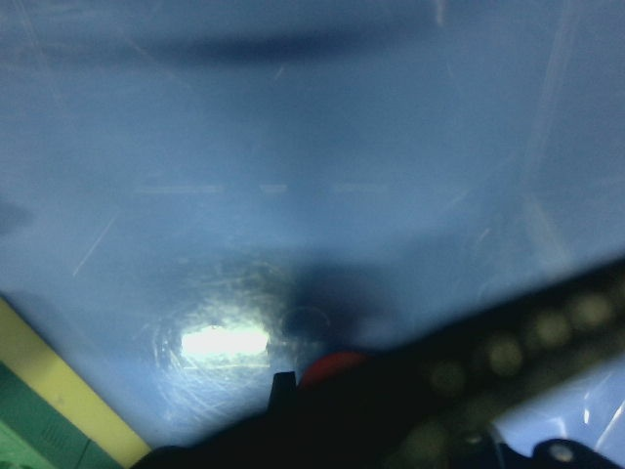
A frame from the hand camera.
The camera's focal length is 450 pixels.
From the camera, how far is the spot at (371, 151)? Answer: About 10.5 centimeters.
Does the spot at (246, 374) lie farther from the camera than the spot at (509, 362)? Return a boolean. Answer: True
What is the depth value of the spot at (466, 369)? Answer: About 12.9 centimeters.
Depth ordering question: the spot at (389, 269) in front of the spot at (384, 137) relative to the camera? Return a boolean. Answer: False
how far apart the spot at (473, 255) and the spot at (371, 151) Answer: About 4.4 centimeters.
Guess how far the spot at (473, 255) is from the lens. Answer: About 12.4 centimeters.
Estimate the real-world distance between the spot at (509, 362) and the spot at (466, 369). Answer: About 1.7 centimeters.
